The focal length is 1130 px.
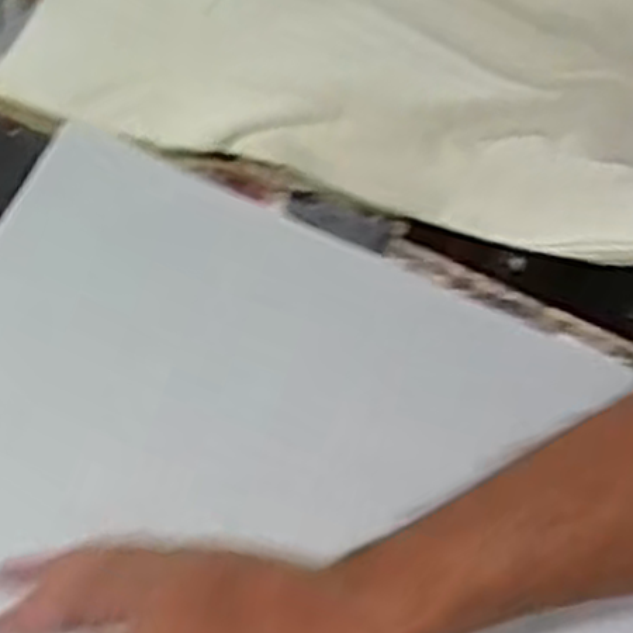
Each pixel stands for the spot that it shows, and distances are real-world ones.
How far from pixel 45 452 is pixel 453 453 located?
0.747 ft

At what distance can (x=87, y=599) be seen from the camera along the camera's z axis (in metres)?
0.509

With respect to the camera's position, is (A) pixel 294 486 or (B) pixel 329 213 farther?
(B) pixel 329 213

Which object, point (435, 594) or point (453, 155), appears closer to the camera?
point (435, 594)

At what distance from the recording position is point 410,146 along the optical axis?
0.835m

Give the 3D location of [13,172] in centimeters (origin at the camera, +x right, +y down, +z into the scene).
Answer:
(-19.6, -9.4, 71.8)

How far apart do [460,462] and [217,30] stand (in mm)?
380

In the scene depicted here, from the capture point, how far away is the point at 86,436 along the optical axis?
63.5 centimetres

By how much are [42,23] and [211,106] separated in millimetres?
144

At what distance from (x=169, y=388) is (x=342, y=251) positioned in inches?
5.57

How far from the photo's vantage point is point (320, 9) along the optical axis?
2.770ft

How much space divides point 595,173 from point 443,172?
10.8 cm

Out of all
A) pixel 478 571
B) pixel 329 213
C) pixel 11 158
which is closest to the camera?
pixel 478 571

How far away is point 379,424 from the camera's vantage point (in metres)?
0.641

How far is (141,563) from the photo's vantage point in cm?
52.2

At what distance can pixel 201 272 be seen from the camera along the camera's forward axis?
0.659 metres

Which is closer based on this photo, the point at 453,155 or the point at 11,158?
the point at 11,158

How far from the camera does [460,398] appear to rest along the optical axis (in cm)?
64.6

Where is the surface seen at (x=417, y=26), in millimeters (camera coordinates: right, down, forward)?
(74, -215, 848)

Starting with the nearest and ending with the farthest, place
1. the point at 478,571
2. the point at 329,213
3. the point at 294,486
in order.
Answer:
the point at 478,571 < the point at 294,486 < the point at 329,213

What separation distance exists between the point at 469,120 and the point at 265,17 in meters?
0.168

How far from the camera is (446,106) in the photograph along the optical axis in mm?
842

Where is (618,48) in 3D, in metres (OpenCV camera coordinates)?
(0.217, -0.195, 0.846)
